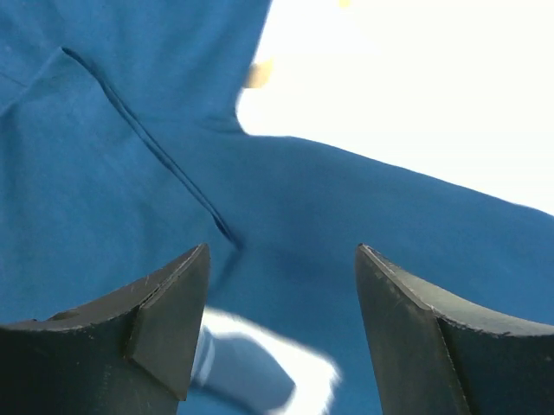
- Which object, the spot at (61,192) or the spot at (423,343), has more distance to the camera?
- The spot at (61,192)
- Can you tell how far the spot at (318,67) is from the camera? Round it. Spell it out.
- Nineteen centimetres
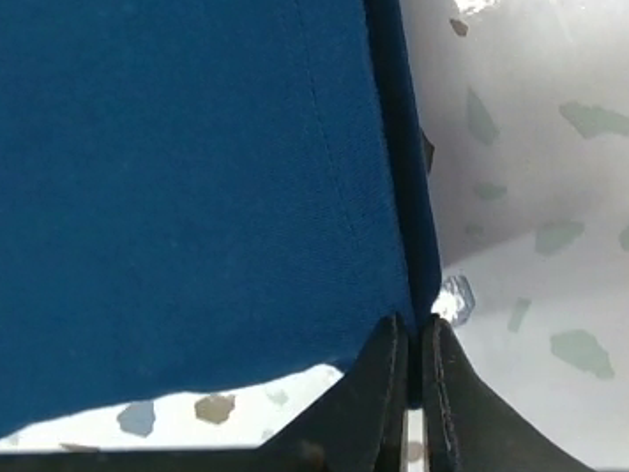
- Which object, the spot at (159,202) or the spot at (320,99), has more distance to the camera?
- The spot at (159,202)
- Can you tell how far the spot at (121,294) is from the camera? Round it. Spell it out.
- Twenty-two centimetres
